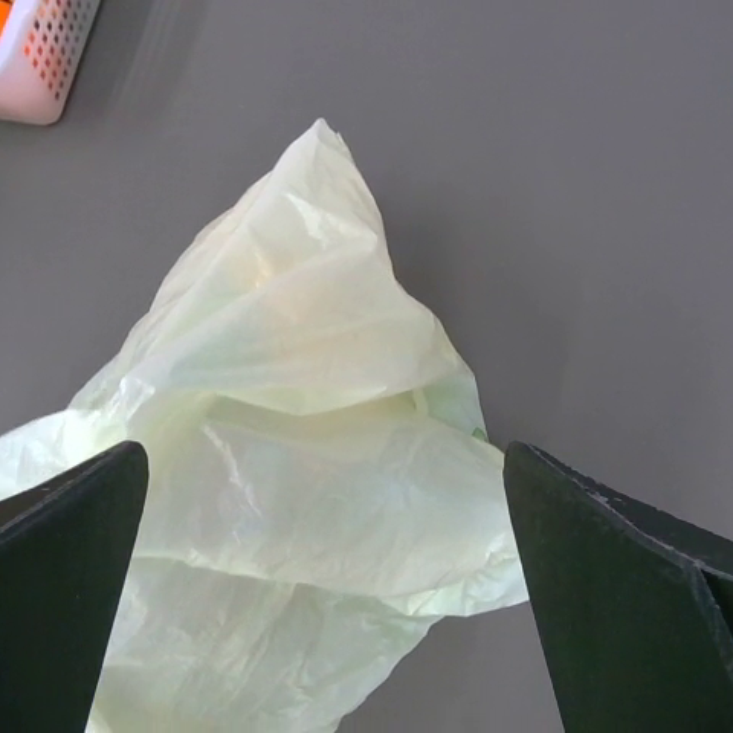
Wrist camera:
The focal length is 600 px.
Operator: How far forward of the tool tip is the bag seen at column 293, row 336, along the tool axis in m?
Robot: 0.09
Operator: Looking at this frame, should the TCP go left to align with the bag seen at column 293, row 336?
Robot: Yep.
